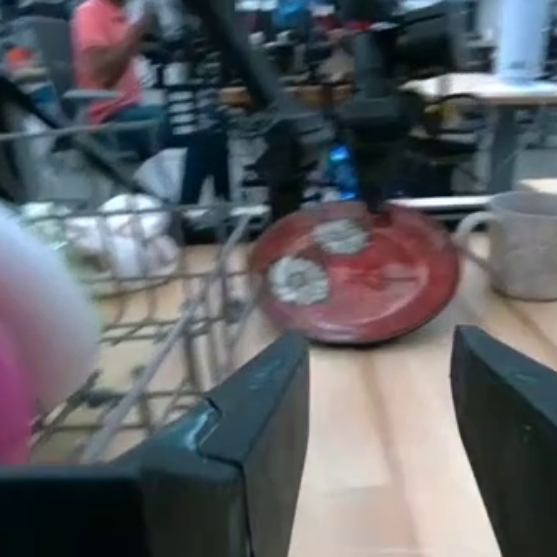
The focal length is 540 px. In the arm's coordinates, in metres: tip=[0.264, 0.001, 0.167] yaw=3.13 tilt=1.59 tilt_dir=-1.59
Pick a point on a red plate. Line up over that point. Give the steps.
Red plate: pixel (354, 270)
Spot straight below the gripper: below the picture
Offset right in the picture ≈ 0.018 m
Offset up in the picture ≈ 0.407 m
Picture right, in the arm's axes = (cos(yaw), sin(yaw)) = (cos(3.13), sin(3.13)) = (-1.000, 0.012)
Picture up, in the arm's axes = (-sin(yaw), cos(yaw)) = (-0.012, -1.000)
Move = offset right × picture right + offset up × picture up = 0.018 × (-1.000, 0.012) + 0.407 × (-0.012, -1.000) = (-0.023, -0.407) m
Target = tip + move = (0.264, 0.001) + (-0.023, -0.407) = (0.241, -0.406) m
Distance to move = √((-0.023)² + (-0.407)²) = 0.408 m
Already lined up (within 0.02 m)? 0.408 ≥ 0.02, so no
